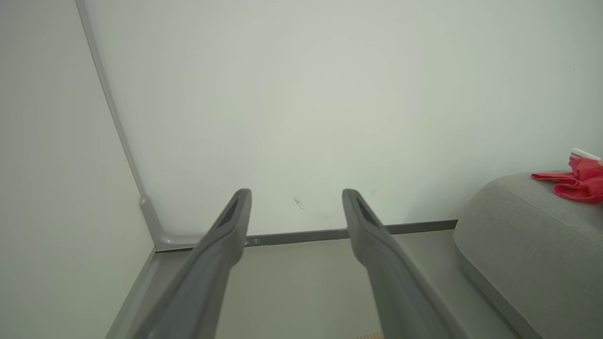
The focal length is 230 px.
camera to pixel (343, 310) distance pls
In millimetres, please.
Answer:
660mm
Find the distance between pixel (428, 141) and the camera. In millimetres, please.
Answer:
756mm
Report the depth value at the seat @ (527, 235). In millimetres, please.
Answer:
491mm
Estimate the camera's range to pixel (121, 313). In millimetres, please.
Answer:
591mm
Which object has the greater depth, pixel (85, 294) or pixel (170, 108)?
Answer:
Pixel (170, 108)
From this vantage point, how far off is pixel (370, 81) (millimetres)?
Answer:
660mm
In this picture, how far from the camera is pixel (270, 46) (millimetres)?
Answer:
608mm
Please compute the straight-line distance between pixel (370, 81) and pixel (343, 310). In millimetres, please.
Answer:
671mm
